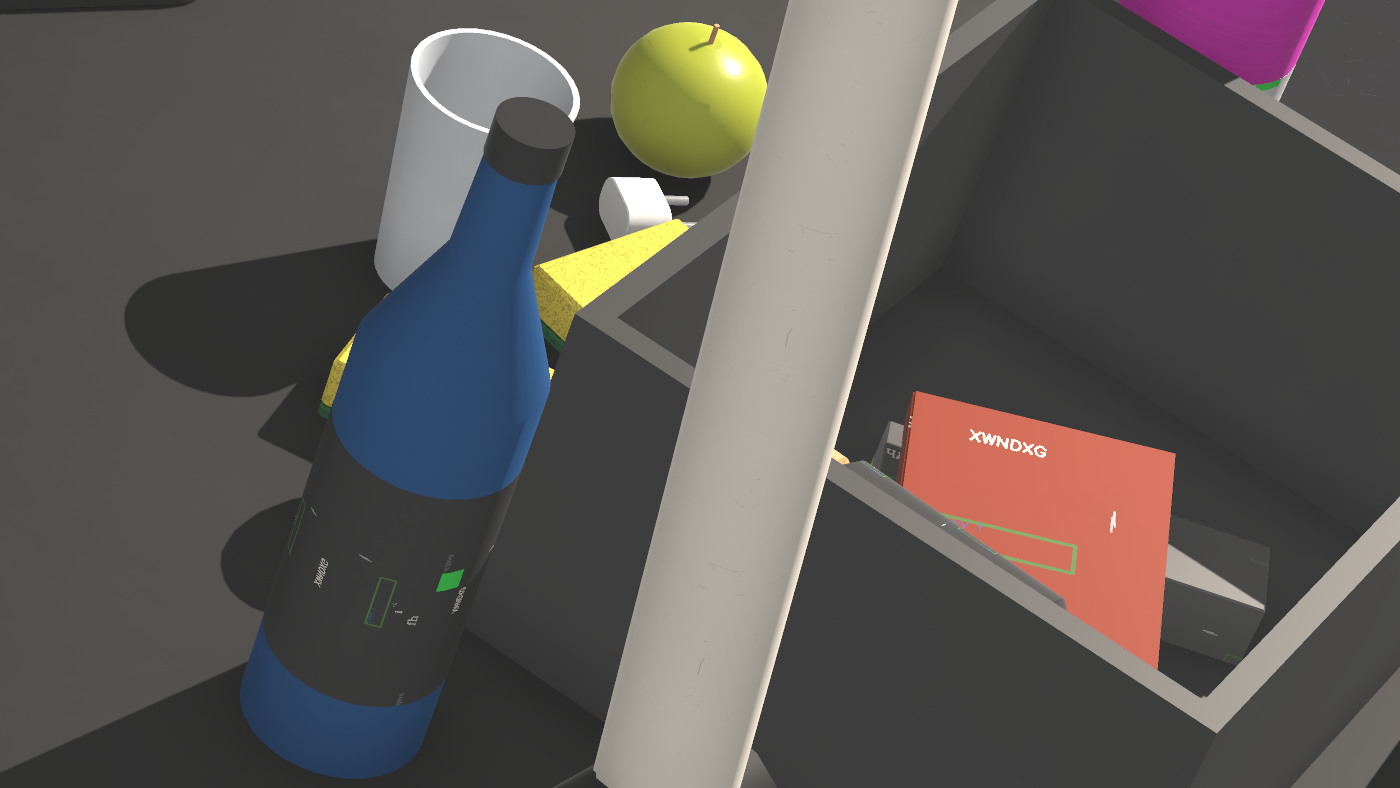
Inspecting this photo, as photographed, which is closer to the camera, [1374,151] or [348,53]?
[348,53]

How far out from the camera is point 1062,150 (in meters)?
2.252

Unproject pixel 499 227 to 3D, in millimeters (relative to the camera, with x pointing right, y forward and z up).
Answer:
(-73, 1798, 61)

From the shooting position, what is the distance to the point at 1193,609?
213.9 centimetres

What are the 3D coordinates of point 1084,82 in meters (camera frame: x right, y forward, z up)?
(0.174, 2.230, 0.141)

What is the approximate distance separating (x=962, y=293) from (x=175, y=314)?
391mm

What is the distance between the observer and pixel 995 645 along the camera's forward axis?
6.187 feet

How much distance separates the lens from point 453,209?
7.025 feet

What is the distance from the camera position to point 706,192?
2311 mm

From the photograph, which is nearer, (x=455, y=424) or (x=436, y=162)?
(x=455, y=424)

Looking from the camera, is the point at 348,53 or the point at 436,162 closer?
the point at 436,162

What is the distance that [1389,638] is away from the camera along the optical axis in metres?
2.111

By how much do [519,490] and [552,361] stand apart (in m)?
0.206

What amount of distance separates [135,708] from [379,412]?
0.606 feet

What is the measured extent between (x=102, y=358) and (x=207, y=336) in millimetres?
53

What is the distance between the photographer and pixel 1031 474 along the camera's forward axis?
2.115 metres

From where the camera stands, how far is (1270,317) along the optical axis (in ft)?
7.318
